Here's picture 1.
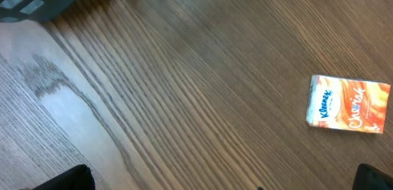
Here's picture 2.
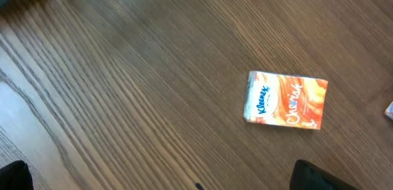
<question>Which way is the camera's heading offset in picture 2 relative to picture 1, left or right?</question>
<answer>Right</answer>
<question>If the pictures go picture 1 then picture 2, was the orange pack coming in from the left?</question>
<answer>No</answer>
